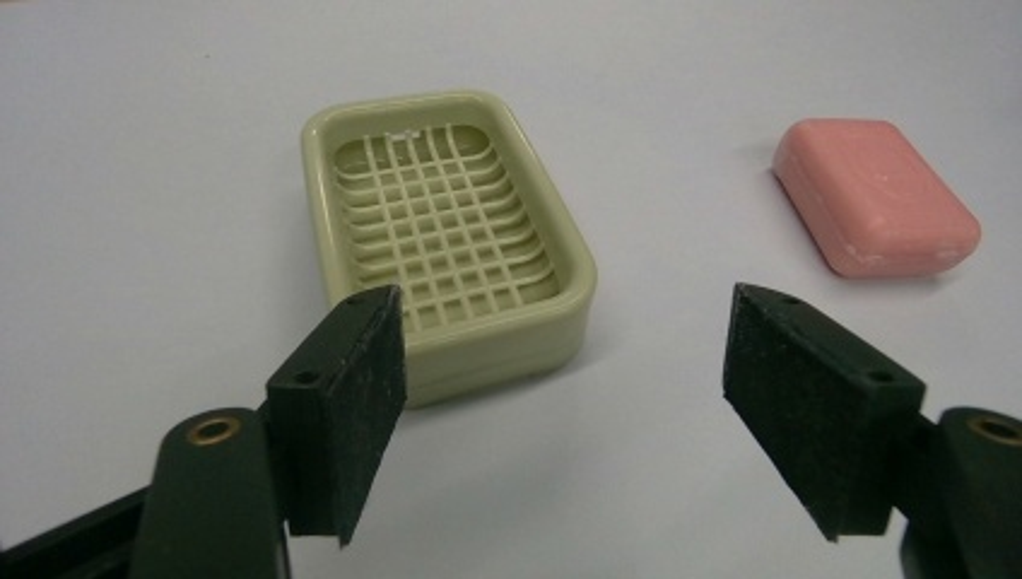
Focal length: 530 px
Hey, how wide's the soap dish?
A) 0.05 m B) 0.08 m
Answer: B
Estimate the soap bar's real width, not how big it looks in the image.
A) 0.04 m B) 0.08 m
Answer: B
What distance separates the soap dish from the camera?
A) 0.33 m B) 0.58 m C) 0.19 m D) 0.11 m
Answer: C
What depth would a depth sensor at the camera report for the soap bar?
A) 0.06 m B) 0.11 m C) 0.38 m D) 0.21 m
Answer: D
